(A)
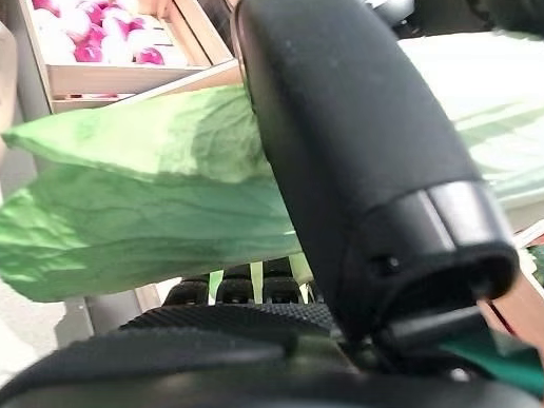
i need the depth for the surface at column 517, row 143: 8.8cm.
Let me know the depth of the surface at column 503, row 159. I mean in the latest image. 8.7cm.
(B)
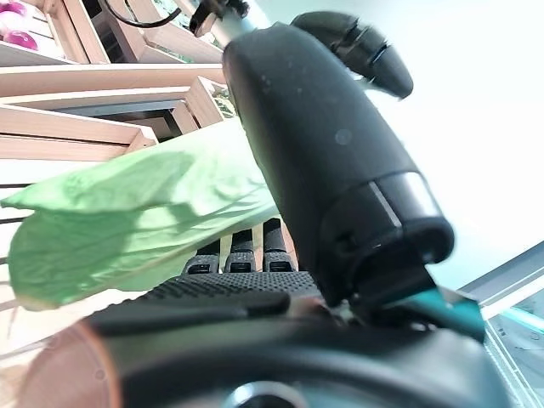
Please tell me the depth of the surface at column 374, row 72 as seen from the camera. 19.5cm.
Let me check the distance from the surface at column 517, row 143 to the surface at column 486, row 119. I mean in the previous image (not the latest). 1.1cm.
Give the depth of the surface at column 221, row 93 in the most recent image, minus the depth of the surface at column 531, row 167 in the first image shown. 52.9cm.
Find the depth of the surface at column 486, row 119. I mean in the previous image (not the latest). 8.8cm.
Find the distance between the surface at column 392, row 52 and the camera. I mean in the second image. 19.0cm.
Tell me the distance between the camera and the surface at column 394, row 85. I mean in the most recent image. 19.6cm.
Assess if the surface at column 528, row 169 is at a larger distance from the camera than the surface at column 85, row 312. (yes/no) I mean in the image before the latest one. No.
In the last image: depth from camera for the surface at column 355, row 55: 19.5cm.
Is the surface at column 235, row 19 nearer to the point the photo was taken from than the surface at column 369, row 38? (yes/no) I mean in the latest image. No.
